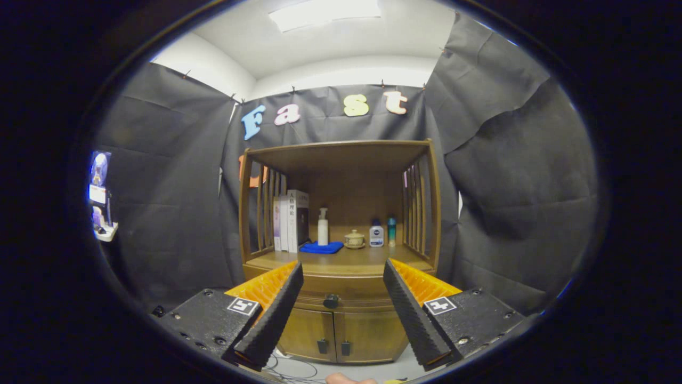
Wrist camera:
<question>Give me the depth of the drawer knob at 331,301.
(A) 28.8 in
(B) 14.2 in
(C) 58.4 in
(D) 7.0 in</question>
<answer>B</answer>
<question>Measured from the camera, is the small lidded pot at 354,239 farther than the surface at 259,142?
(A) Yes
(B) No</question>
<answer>B</answer>
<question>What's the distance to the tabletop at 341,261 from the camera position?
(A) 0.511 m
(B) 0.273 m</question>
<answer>A</answer>
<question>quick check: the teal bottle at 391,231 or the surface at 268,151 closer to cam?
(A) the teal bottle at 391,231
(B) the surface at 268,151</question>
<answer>B</answer>
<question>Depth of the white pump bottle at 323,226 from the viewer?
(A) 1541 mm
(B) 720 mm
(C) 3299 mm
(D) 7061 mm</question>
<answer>B</answer>
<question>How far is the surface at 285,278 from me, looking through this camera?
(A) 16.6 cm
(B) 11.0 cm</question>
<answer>B</answer>
